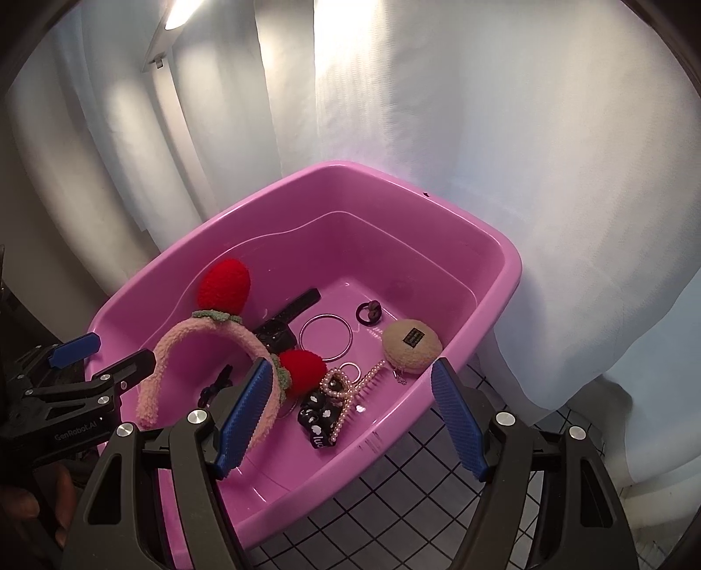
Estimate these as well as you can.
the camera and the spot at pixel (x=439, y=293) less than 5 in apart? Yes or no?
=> no
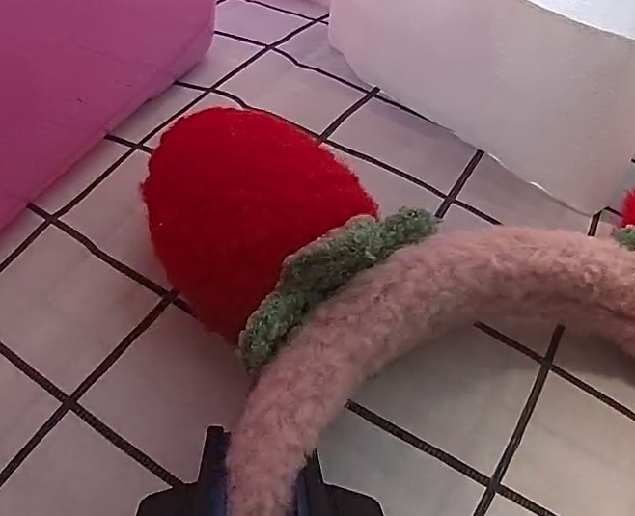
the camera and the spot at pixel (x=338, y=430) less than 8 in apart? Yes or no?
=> yes
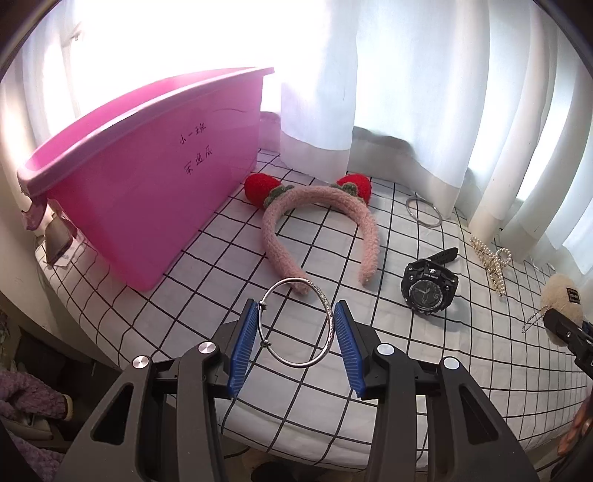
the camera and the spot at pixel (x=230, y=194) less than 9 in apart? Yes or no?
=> no
